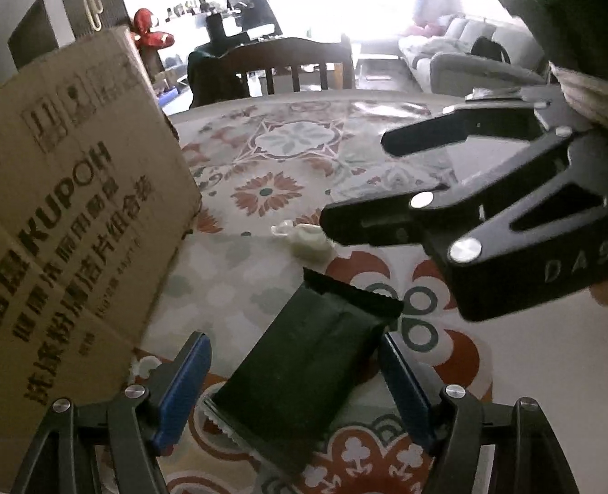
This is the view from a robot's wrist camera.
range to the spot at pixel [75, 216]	94 millimetres
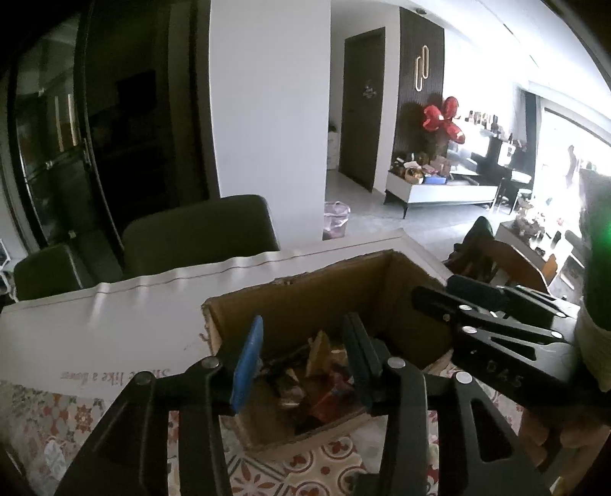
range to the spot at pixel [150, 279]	440 millimetres
